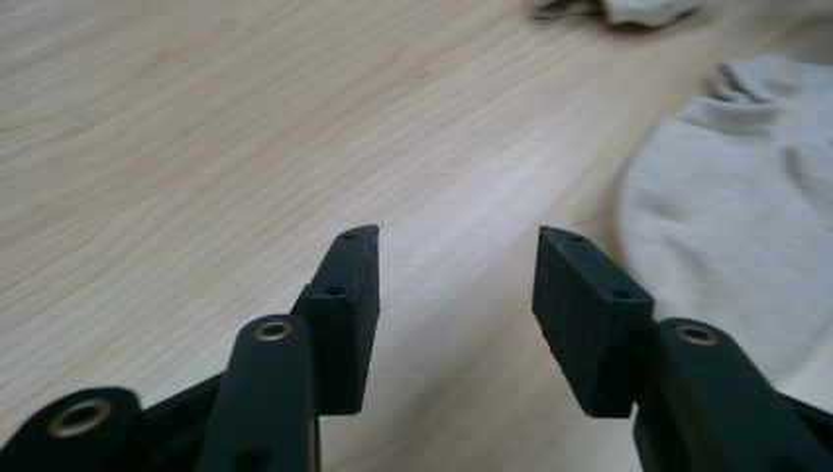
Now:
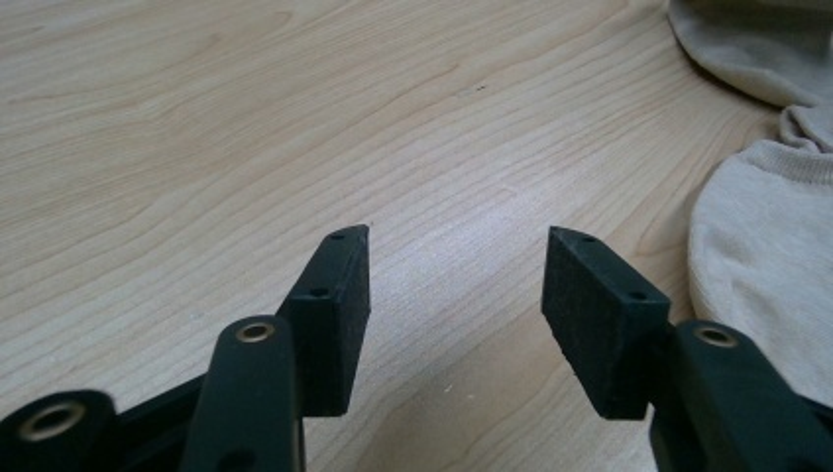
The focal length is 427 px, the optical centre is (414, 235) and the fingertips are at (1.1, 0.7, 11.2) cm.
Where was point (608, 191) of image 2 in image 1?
[548, 164]
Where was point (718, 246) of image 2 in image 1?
[649, 208]
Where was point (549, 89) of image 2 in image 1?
[489, 68]
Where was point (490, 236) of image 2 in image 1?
[436, 223]
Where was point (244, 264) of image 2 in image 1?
[199, 272]
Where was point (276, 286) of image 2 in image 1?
[230, 290]
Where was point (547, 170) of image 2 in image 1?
[489, 149]
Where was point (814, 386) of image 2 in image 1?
[739, 333]
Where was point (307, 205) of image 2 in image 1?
[257, 209]
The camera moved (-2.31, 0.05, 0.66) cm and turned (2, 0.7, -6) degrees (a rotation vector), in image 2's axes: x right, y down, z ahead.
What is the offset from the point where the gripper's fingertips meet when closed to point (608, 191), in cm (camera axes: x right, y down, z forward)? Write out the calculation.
In image 1: (548, 164)
Lens distortion: small
Without the rotation = (548, 164) rotated by (-2, -0.7, 6) degrees = (548, 193)
Disparity in x = 548 - 608 = -60 px
Pixels from centre = 548 - 414 = 134 px
Depth = (focal length · move right - pixels from centre · move ahead) / disparity = (427 · (-2.31) - 134 · 0.66) / (-60) = (-986.37 - 88.44) / (-60) = -1074.81 / (-60) = 17.9 cm
Right of the camera = (x - centre x) · depth / focal length = (608 - 414) · 17.9 / 427 = 8.1 cm
Down from the camera = (y - centre y) · depth / focal length = (191 - 235) · 17.9 / 427 = -1.8 cm
From the fingertips = (right, down, depth) - fingertips = (8.1, -1.8, 17.9) - (1.1, 0.7, 11.2) = (7.0, -2.5, 6.7) cm
Between the fingers? no
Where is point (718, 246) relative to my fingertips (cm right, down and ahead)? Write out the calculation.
In image 1: (649, 208)
Lens distortion: small
Without the rotation = (649, 208) rotated by (-2, -0.7, 6) degrees = (643, 247)
Disparity in x = 643 - 718 = -75 px
Pixels from centre = 643 - 414 = 229 px
Depth = (focal length · move right - pixels from centre · move ahead) / disparity = (427 · (-2.31) - 229 · 0.66) / (-75) = (-986.37 - 151.14) / (-75) = -1137.51 / (-75) = 15.2 cm
Right of the camera = (x - centre x) · depth / focal length = (718 - 414) · 15.2 / 427 = 10.8 cm
Down from the camera = (y - centre y) · depth / focal length = (246 - 235) · 15.2 / 427 = 0.4 cm
From the fingertips = (right, down, depth) - fingertips = (10.8, 0.4, 15.2) - (1.1, 0.7, 11.2) = (9.7, -0.3, 4.0) cm
Between the fingers? no
